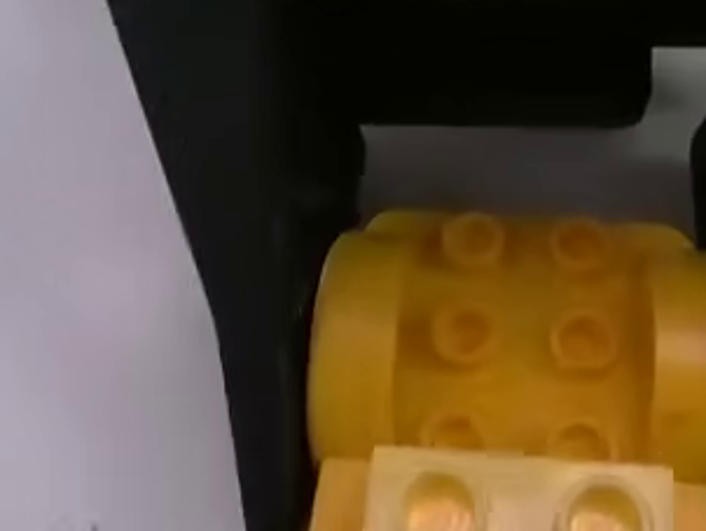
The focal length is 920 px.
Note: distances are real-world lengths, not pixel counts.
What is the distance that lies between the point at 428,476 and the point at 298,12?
56 mm

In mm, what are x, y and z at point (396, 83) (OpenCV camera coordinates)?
(7, -28, 141)

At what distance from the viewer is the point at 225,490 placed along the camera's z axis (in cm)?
14.3

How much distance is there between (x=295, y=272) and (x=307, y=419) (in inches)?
0.75

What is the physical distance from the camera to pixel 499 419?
108 millimetres

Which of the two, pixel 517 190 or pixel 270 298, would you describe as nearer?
pixel 270 298

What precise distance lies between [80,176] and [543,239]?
10.4 centimetres

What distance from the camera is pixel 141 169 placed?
0.18 meters

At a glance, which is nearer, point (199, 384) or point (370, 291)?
point (370, 291)

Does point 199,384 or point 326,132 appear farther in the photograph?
point 199,384

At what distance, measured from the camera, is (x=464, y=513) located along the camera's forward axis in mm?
90

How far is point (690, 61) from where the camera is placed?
0.609ft

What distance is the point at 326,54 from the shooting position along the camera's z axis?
0.398 ft

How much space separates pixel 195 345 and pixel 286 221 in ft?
0.18

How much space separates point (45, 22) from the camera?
212 mm

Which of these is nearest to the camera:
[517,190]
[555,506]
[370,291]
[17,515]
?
[555,506]

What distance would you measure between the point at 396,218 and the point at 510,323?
2.1 centimetres

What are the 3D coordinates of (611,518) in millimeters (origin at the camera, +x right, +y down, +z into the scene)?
(26, 25, 90)

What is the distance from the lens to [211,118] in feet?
0.35

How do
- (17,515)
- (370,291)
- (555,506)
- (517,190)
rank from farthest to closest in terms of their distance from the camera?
(517,190), (17,515), (370,291), (555,506)

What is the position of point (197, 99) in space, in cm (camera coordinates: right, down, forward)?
(-1.7, -1.9, 10.6)

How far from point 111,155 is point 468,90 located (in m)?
0.08

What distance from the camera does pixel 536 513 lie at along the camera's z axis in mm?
89
